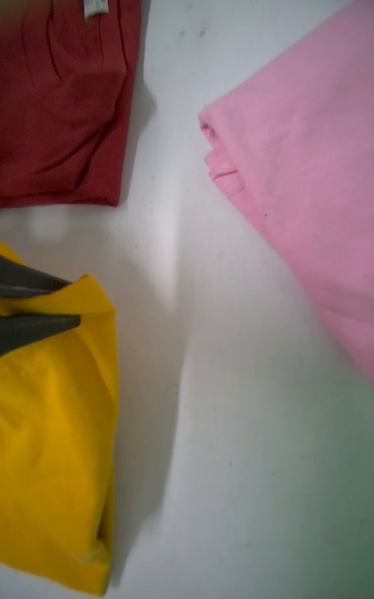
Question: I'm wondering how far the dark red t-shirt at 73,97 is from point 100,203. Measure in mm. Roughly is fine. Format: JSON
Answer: {"answer_mm": 80}

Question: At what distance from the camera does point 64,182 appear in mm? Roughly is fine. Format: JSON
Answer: {"answer_mm": 152}

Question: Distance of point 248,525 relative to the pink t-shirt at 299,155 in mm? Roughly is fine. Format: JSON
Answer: {"answer_mm": 213}

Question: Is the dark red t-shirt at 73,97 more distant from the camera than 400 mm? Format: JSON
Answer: {"answer": false}

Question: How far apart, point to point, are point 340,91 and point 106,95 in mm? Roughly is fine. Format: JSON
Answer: {"answer_mm": 136}

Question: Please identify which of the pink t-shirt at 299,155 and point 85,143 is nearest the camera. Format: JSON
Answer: {"answer": "pink t-shirt at 299,155"}

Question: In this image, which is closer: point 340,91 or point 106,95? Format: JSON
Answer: {"answer": "point 340,91"}

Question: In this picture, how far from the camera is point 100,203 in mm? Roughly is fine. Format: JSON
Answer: {"answer_mm": 154}

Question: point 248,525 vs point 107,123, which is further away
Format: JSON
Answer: {"answer": "point 107,123"}

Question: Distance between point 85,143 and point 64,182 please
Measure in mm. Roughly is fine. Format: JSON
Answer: {"answer_mm": 30}

